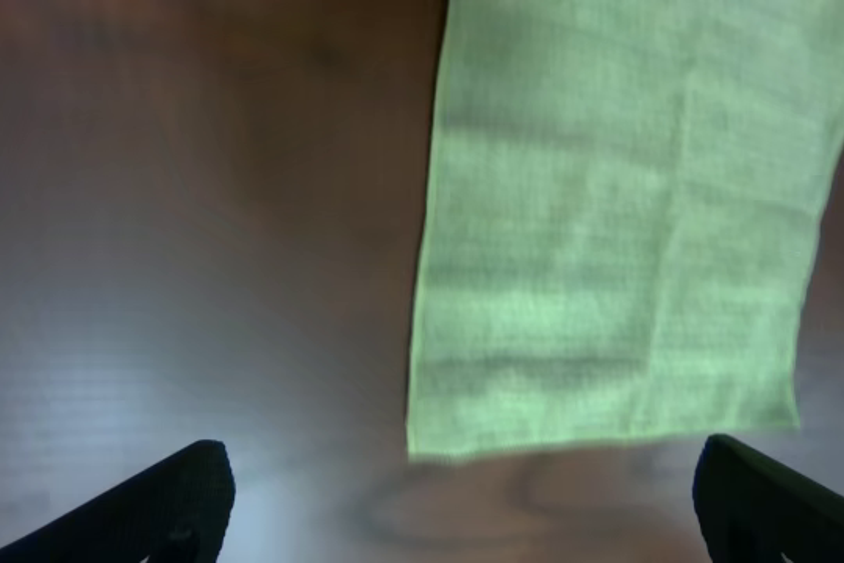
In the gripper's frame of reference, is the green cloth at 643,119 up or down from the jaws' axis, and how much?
Move 2.8 centimeters up.
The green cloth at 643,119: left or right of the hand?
It's right for the green cloth at 643,119.
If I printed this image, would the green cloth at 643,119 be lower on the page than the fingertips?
No.
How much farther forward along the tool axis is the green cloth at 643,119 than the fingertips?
About 23.0 centimeters along the axis.
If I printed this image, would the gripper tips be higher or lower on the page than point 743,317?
In the image, the gripper tips appear lower than point 743,317.
